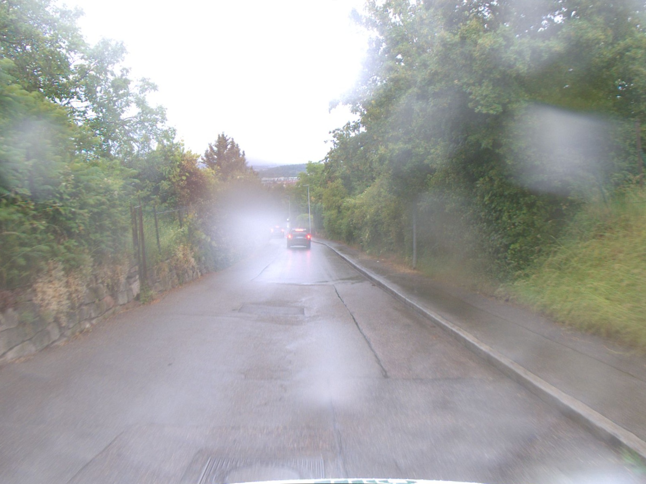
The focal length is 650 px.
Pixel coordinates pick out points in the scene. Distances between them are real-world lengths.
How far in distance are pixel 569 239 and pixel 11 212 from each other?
8.39 meters

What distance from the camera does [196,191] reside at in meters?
23.6

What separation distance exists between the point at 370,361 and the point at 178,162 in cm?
1506

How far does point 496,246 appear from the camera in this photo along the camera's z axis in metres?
13.9

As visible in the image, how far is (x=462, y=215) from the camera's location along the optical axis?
1624 cm

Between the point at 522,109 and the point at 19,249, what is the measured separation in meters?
7.81

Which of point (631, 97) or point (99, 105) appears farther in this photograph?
point (99, 105)

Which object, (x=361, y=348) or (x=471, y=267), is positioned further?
(x=471, y=267)

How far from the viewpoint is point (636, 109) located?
40.3 feet

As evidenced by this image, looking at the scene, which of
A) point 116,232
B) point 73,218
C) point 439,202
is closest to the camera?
point 73,218

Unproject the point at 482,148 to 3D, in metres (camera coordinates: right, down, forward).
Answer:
(3.29, -1.84, 13.42)

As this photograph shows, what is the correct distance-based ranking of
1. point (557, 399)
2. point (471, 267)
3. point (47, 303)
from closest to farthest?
point (557, 399) → point (47, 303) → point (471, 267)

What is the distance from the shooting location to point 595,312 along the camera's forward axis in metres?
8.19

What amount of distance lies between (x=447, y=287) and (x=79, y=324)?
8.33m

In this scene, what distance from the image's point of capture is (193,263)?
18.9 metres

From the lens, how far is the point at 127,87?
67.6ft

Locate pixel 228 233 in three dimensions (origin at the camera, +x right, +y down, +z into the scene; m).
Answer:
(-3.53, -0.31, 24.42)

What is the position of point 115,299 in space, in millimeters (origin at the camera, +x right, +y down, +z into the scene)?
(-3544, 930, 11177)

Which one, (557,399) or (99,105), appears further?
(99,105)

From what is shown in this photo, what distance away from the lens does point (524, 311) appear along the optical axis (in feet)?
34.1

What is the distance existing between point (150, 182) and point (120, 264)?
30.9ft

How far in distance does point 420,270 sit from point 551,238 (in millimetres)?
7367

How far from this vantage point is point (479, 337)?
8.49 m
